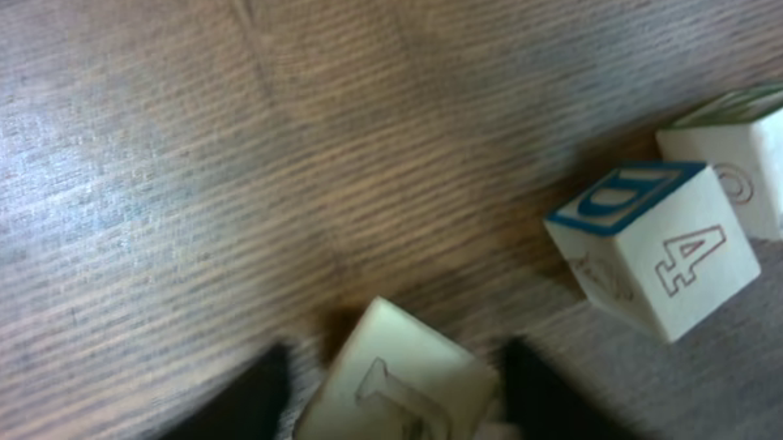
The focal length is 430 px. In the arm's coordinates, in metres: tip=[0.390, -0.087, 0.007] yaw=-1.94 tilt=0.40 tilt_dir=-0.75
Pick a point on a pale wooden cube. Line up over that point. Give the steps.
Pale wooden cube: pixel (409, 388)
Going straight down, the gripper lands at: (398, 356)
Gap right in the image ≈ 0.001 m
Gap up in the image ≈ -0.003 m
Image right, in the arm's axes = (cos(yaw), sin(yaw)) = (cos(-1.94), sin(-1.94)) = (-0.361, -0.933)
Image up, in the arm's axes = (-sin(yaw), cos(yaw)) = (0.933, -0.361)
Move = gap right × image right + gap up × image up = 0.001 × (-0.361, -0.933) + (-0.003) × (0.933, -0.361) = (-0.003, 0.000) m
Goal = tip + move = (0.390, -0.087) + (-0.003, 0.000) = (0.387, -0.087) m
Distance to move = √((-0.003)² + 0.000²) = 0.003 m
Lined up before moving (within 0.02 m)? 0.003 < 0.02, so yes
